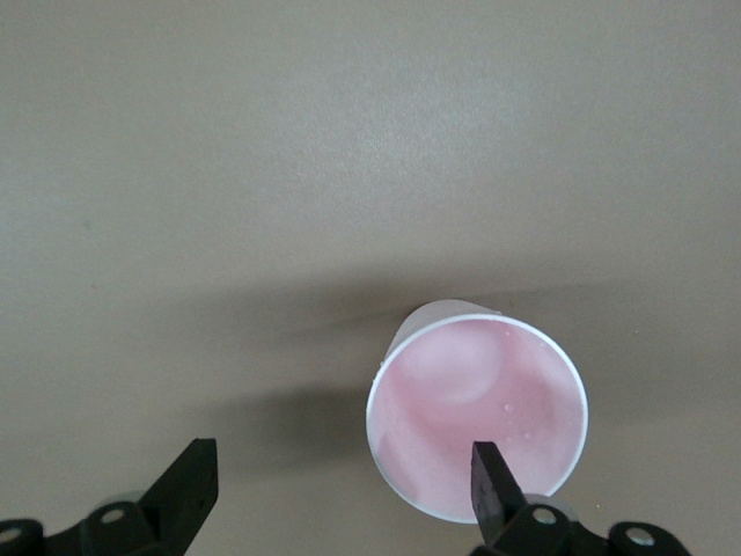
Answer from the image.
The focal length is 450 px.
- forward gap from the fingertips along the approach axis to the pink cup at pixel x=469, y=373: 66 mm
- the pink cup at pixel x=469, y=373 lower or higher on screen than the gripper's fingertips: higher
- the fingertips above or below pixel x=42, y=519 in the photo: above
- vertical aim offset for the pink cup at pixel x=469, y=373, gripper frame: 10 mm up
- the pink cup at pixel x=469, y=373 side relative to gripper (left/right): right
